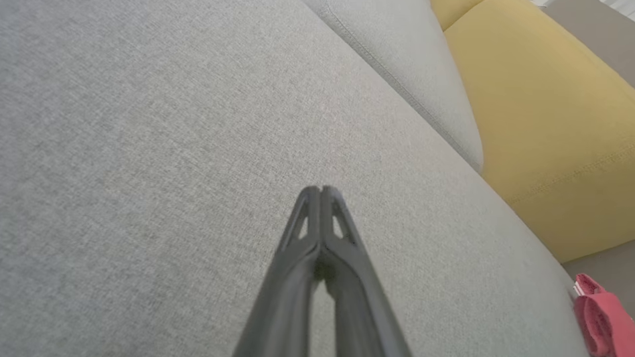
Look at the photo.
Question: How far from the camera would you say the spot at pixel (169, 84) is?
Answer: about 18.4 cm

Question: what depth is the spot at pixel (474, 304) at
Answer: about 28.6 cm

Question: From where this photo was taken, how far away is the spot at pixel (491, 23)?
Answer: about 124.4 cm

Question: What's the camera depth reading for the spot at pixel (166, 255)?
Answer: about 14.6 cm

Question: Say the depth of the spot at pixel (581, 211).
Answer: about 70.5 cm

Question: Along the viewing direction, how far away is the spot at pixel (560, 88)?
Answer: about 79.8 cm

